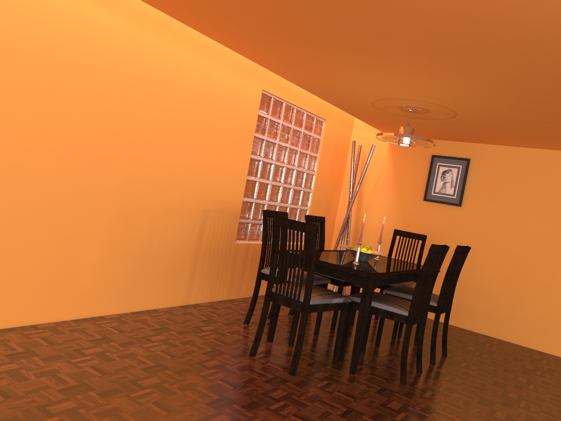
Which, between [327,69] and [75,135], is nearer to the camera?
[75,135]

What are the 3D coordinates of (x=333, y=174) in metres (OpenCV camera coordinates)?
(0.55, -0.38, 5.07)

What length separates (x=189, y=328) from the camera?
3.02 m

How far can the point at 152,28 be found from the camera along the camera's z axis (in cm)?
291

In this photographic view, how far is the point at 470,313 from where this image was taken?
4.47m

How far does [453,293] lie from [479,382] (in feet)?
2.09

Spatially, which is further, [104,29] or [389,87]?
[389,87]

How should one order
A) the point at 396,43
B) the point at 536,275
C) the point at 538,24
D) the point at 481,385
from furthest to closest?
the point at 536,275 → the point at 481,385 → the point at 396,43 → the point at 538,24

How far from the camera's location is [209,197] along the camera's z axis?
11.7 ft

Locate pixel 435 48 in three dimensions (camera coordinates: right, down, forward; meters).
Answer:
(0.72, -0.75, 2.25)

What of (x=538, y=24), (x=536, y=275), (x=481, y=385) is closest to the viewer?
(x=538, y=24)

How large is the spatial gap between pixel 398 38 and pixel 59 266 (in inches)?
83.0

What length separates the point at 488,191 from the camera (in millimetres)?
4456

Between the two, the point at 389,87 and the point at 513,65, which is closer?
the point at 513,65

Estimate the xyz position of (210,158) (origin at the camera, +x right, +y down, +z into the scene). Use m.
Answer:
(-0.51, -0.37, 3.51)

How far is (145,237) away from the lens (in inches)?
123

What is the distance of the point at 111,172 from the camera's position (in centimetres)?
284

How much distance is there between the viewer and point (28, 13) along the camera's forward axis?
2315mm

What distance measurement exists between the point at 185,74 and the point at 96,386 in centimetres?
200

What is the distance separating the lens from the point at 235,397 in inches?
84.9

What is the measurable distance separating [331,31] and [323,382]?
175cm

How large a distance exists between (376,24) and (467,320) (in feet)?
10.7

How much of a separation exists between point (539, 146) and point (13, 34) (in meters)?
3.95
